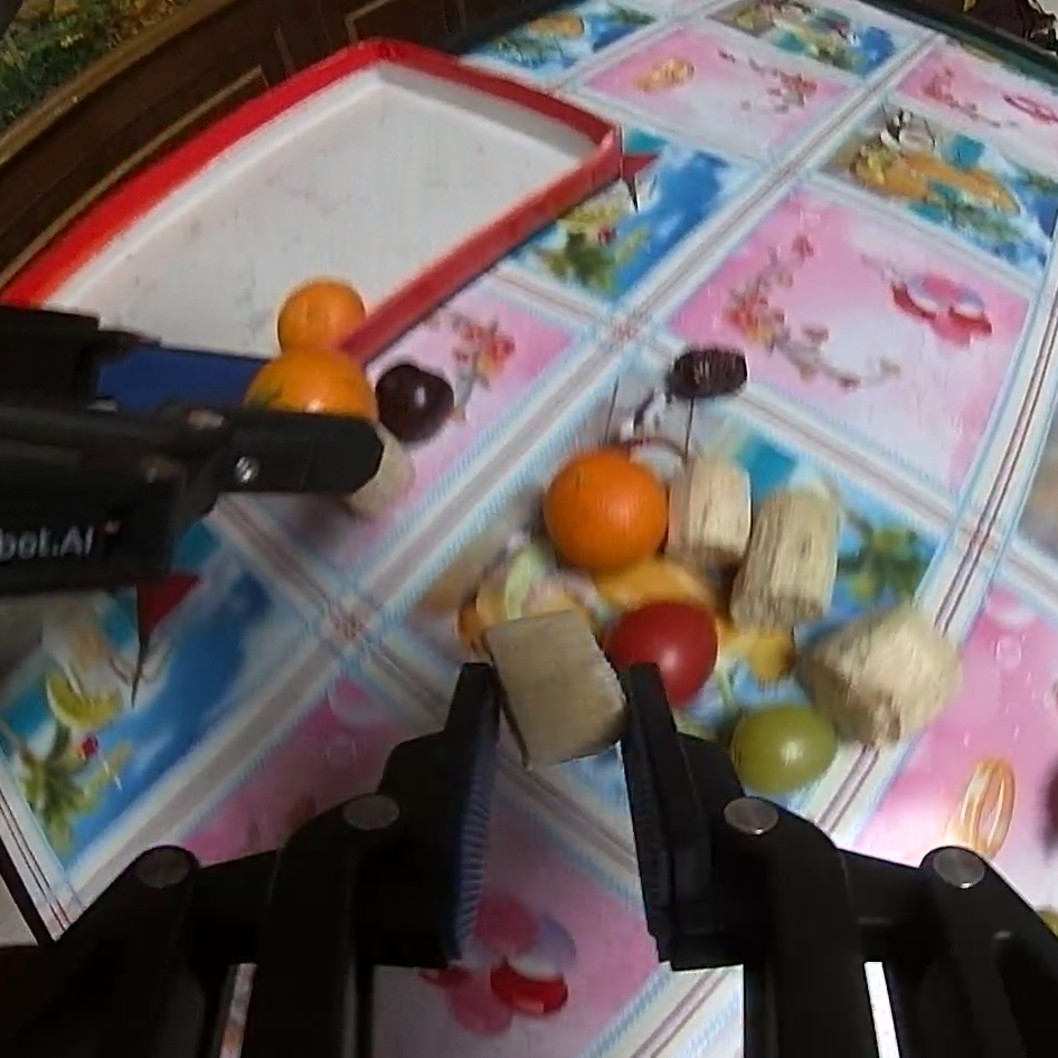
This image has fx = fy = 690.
Operator: How wide is the orange located at (x=602, y=506) from the gripper's point of view? Answer in inches. Number only.
Robot: 1.3
Operator: camera to the wrinkled dark date located at (x=701, y=374) distance pls
Answer in inches. Number only.
Robot: 8.7
Operator: What is the direct line distance between the red tomato located at (x=670, y=636) and the orange located at (x=602, y=506)? Answer in inches. Number only.
Robot: 1.5
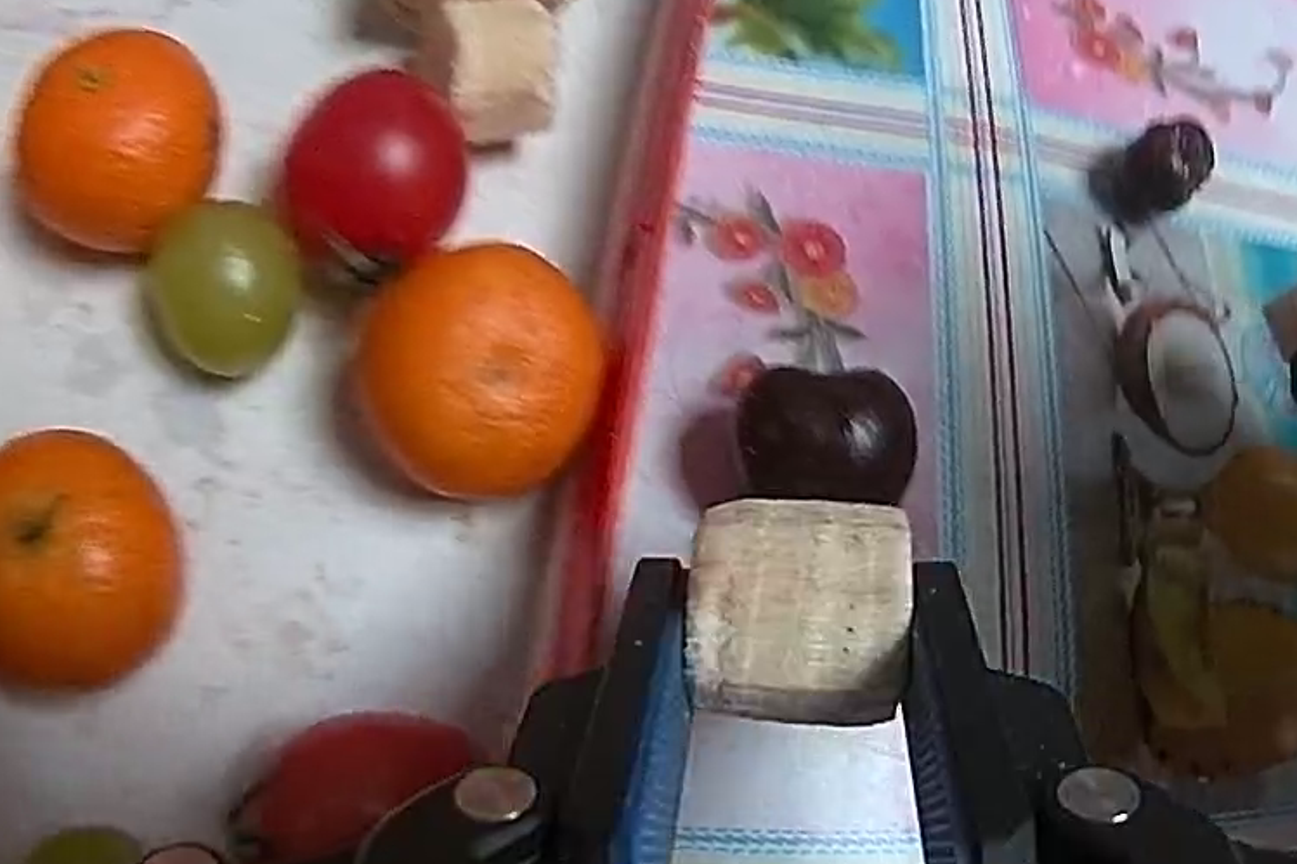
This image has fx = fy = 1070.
Operator: How wide is the pale sugarcane chunk located at (x=803, y=594) from the gripper's point of view? Answer in inches. Number only.
Robot: 0.9
Operator: camera to the green grape located at (x=224, y=264) distance pls
Answer in inches. Number only.
Robot: 5.4
Operator: What is the direct line distance between the pale sugarcane chunk located at (x=803, y=594) and the green grape located at (x=224, y=264)? Answer in inches. Number only.
Robot: 3.7
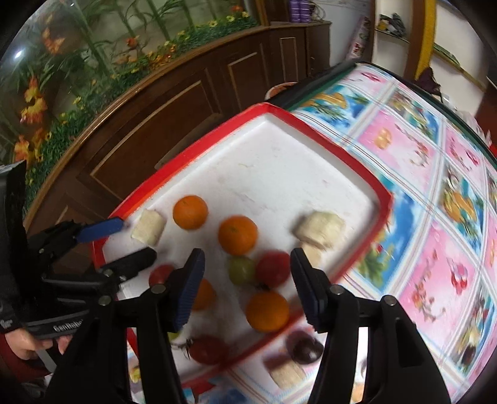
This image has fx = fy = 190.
Operator: camera to the red-rimmed tray distance pls
Answer in inches. Number only.
Robot: 8.4
Operator: What is the direct line distance between the chunk located at (x=149, y=227) and the red-rimmed tray located at (x=264, y=166)? Answer in inches. Number only.
Robot: 5.6
